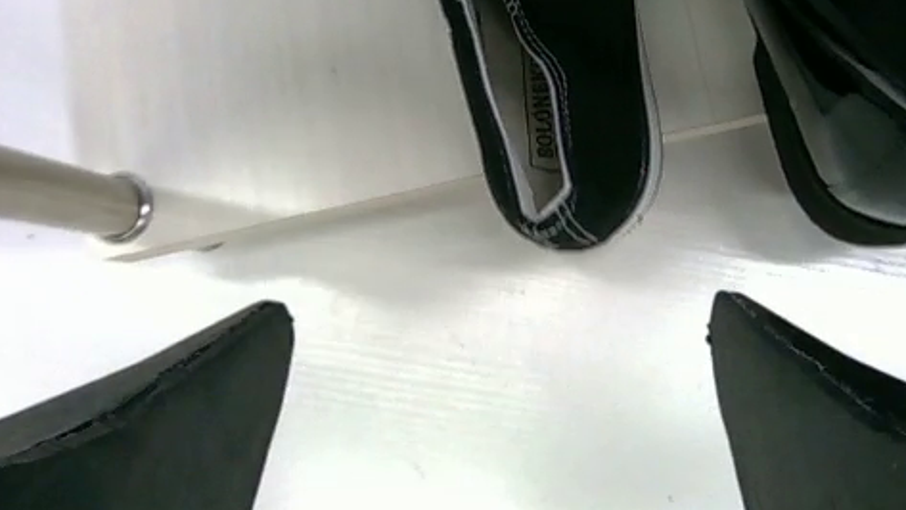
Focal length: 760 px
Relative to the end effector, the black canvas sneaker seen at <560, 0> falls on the right.
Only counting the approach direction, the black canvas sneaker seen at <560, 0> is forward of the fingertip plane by 0.132 metres.
